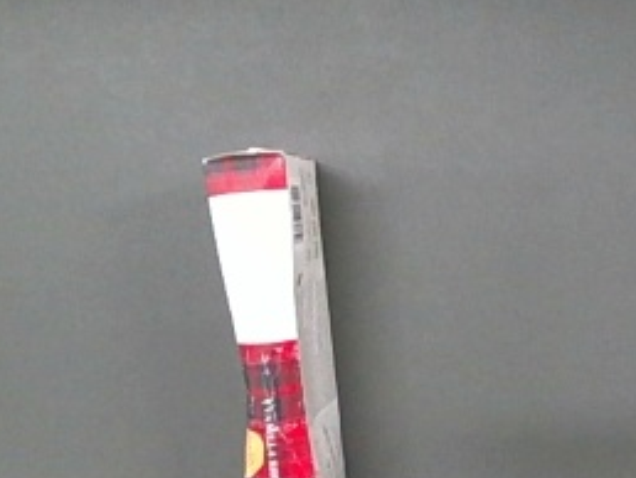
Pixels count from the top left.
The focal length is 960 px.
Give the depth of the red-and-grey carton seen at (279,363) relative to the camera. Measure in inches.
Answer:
19 inches
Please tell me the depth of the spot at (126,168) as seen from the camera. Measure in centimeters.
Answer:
54 centimeters
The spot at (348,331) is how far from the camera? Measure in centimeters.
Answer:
53 centimeters
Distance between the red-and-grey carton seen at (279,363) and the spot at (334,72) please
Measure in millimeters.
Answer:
157 millimeters
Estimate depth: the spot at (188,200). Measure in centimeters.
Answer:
55 centimeters
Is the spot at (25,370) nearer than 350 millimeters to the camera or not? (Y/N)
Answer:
N
